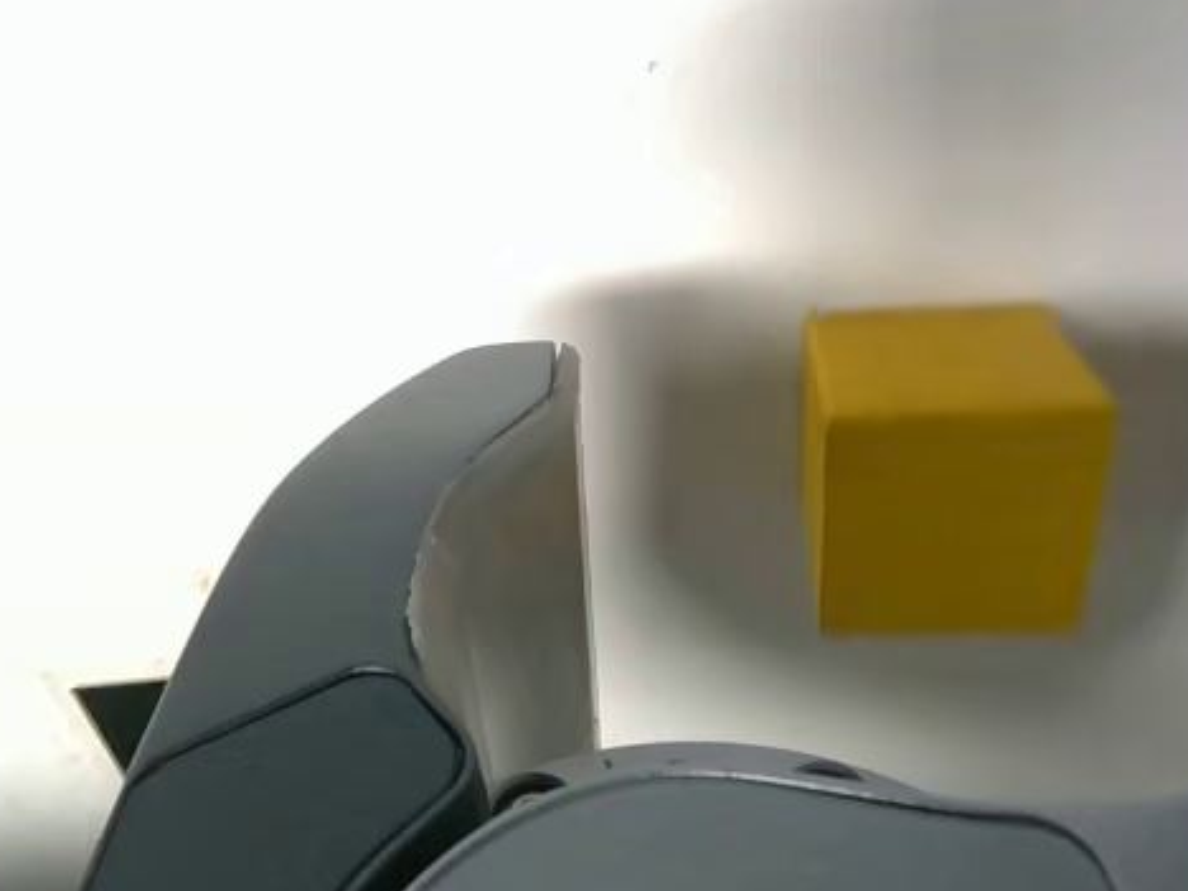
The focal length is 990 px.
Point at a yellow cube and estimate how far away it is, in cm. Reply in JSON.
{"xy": [960, 430], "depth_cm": 14.2}
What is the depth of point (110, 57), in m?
0.170
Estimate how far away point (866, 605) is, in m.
0.158
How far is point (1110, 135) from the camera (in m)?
0.156
